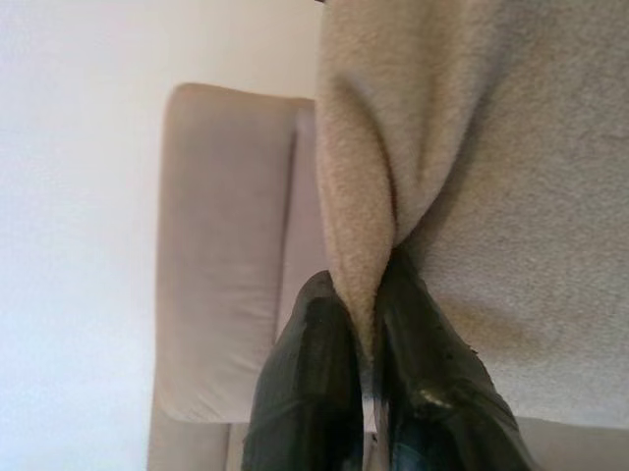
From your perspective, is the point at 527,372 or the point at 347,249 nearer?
the point at 347,249

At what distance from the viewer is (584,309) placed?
3.58 inches

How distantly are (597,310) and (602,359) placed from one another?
1.3 centimetres

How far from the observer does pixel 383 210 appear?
3.04 inches

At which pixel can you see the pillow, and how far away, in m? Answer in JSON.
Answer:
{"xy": [490, 195], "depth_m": 0.084}

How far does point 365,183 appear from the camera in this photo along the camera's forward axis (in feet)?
0.251

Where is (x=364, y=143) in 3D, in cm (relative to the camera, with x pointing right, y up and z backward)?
(1.0, 1.9, -7.8)

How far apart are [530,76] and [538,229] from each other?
31mm

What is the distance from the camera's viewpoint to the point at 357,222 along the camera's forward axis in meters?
0.076

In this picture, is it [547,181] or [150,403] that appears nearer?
[547,181]

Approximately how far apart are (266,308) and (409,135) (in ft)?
1.962

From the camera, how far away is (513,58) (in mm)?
75

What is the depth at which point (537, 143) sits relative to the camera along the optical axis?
0.080 m

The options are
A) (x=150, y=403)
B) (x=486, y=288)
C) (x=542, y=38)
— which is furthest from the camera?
(x=150, y=403)

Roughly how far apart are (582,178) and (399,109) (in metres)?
0.038

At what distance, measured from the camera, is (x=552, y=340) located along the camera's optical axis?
0.097 metres

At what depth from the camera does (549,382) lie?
0.327 feet

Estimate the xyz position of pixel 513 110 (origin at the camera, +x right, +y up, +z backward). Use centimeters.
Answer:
(4.1, 2.6, -8.0)
